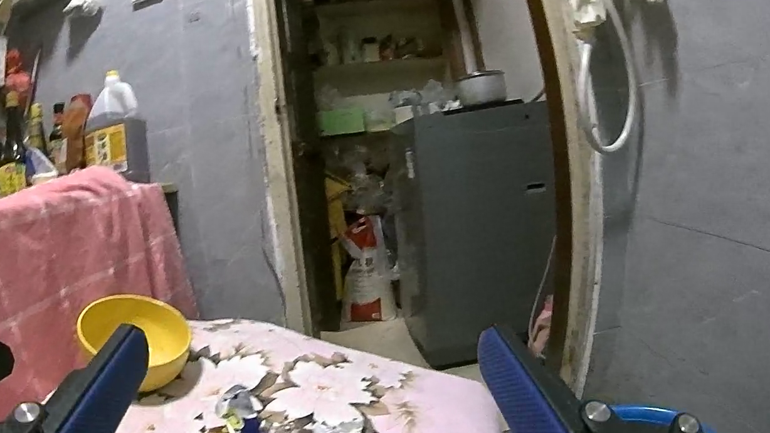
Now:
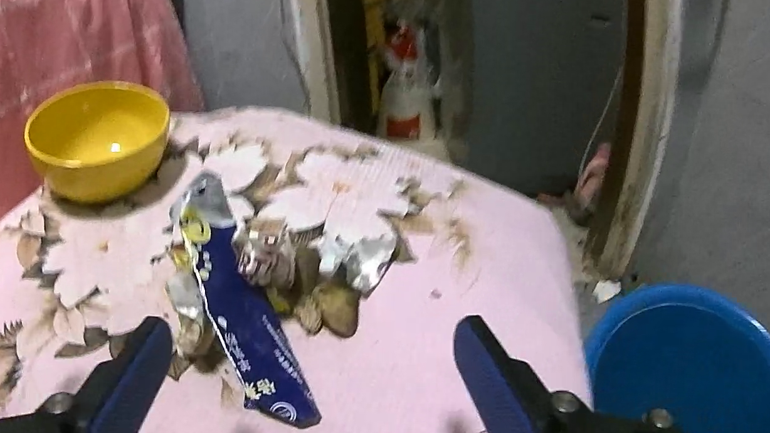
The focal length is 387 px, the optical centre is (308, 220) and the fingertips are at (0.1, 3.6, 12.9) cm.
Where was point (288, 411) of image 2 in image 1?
out of view
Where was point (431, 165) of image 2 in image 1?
[386, 364]
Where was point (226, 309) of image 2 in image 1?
out of view
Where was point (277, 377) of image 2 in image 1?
out of view
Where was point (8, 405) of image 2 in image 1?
out of view
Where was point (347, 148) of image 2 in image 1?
[324, 358]
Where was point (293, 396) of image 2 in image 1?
out of view
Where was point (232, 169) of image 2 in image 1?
[242, 374]
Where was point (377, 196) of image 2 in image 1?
[348, 392]
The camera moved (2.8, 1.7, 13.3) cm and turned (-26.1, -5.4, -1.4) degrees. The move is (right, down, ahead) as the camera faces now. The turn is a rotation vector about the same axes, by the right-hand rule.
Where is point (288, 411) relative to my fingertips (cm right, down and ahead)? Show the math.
Same point in image 1: out of view, so can't triangulate
Depth ~ 15.7 cm
Right of the camera ~ -0.9 cm
Down from the camera ~ 8.5 cm
From the fingertips = (right, down, depth) - fingertips = (-0.9, 8.5, 15.7) - (0.1, 3.6, 12.9) = (-1.0, 4.9, 2.8) cm
Is that point where the fingertips would close? no
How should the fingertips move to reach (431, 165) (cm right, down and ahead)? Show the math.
Same point in image 1: (386, 364)
Lens distortion: too large to triangulate
Depth ~ 33.1 cm
Right of the camera ~ 10.9 cm
Down from the camera ~ -4.8 cm
From the fingertips = (right, down, depth) - fingertips = (10.9, -4.8, 33.1) - (0.1, 3.6, 12.9) = (10.8, -8.4, 20.2) cm
Is that point where the fingertips would close? no
